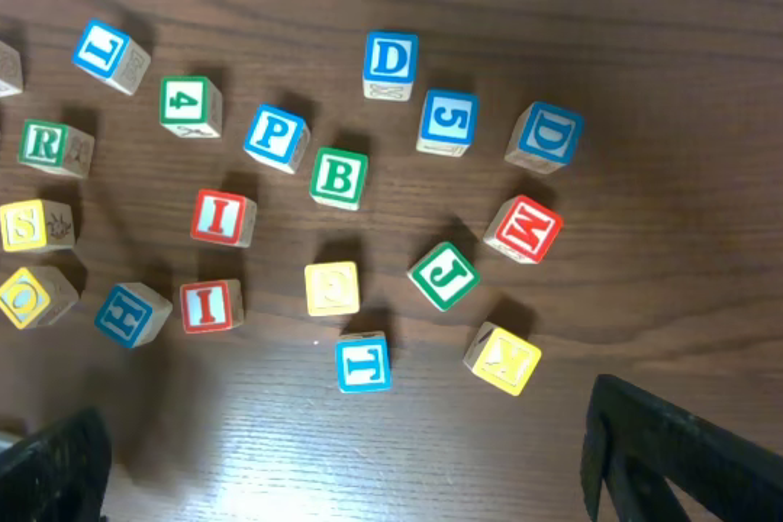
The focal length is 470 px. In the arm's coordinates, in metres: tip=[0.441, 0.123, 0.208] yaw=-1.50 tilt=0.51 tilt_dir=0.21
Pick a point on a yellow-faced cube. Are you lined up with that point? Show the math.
Yellow-faced cube: pixel (332, 297)
Going straight down, the gripper lands at: (358, 340)
Gap right in the image ~ -0.015 m
Gap up in the image ~ 0.025 m
Image right, in the arm's axes = (cos(yaw), sin(yaw)) = (cos(-1.50), sin(-1.50)) = (0.071, -0.997)
Image up, in the arm's axes = (-sin(yaw), cos(yaw)) = (0.997, 0.071)
Move = gap right * image right + gap up * image up = -0.015 * (0.071, -0.997) + 0.025 * (0.997, 0.071) = (0.024, 0.017) m
Target = tip + move = (0.441, 0.123) + (0.024, 0.017) = (0.465, 0.140) m
Distance to move = sqrt(0.024**2 + 0.017**2) = 0.029 m
Lined up (within 0.02 m)? 0.029 >= 0.02, so no
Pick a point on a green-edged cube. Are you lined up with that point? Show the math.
Green-edged cube: pixel (442, 274)
Going straight down, the gripper lands at: (358, 340)
Gap right in the image ~ 0.049 m
Gap up in the image ~ 0.039 m
Image right, in the arm's axes = (cos(yaw), sin(yaw)) = (cos(-1.50), sin(-1.50)) = (0.071, -0.997)
Image up, in the arm's axes = (-sin(yaw), cos(yaw)) = (0.997, 0.071)
Move = gap right * image right + gap up * image up = 0.049 * (0.071, -0.997) + 0.039 * (0.997, 0.071) = (0.042, -0.046) m
Target = tip + move = (0.441, 0.123) + (0.042, -0.046) = (0.483, 0.077) m
Distance to move = sqrt(0.042**2 + (-0.046)**2) = 0.062 m
Lined up (within 0.02 m)? 0.062 >= 0.02, so no
